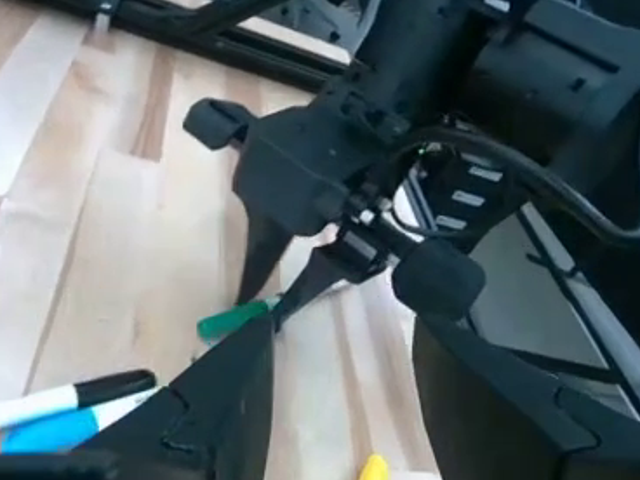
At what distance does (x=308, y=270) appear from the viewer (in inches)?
12.40

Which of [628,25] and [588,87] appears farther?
[628,25]

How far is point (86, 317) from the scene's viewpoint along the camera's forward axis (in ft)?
0.953

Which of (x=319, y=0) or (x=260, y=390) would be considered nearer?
(x=260, y=390)

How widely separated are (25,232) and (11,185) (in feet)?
0.139

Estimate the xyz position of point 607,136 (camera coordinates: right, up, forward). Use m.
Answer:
(0.117, 0.042, 0.233)

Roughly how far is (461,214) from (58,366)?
58.9 centimetres

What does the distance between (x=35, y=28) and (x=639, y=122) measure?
484mm

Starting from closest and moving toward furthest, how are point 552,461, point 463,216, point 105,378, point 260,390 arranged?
1. point 552,461
2. point 260,390
3. point 105,378
4. point 463,216

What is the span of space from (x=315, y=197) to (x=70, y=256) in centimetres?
15.8

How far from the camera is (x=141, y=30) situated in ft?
1.846

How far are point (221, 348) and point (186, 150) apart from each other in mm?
381

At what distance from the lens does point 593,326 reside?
2.203m

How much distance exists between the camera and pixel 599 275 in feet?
7.599

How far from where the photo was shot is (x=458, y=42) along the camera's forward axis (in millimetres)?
260

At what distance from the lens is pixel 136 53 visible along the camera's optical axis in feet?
1.764

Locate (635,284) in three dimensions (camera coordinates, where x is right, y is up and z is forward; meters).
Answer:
(1.190, -0.168, 2.163)

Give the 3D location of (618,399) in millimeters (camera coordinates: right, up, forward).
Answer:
(1006, -538, 1926)

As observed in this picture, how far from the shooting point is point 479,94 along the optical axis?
253mm

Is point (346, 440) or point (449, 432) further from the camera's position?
point (346, 440)

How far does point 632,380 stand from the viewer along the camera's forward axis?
201.7 cm

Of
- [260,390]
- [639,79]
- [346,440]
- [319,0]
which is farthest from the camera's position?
[319,0]

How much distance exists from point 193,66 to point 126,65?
7.5 centimetres
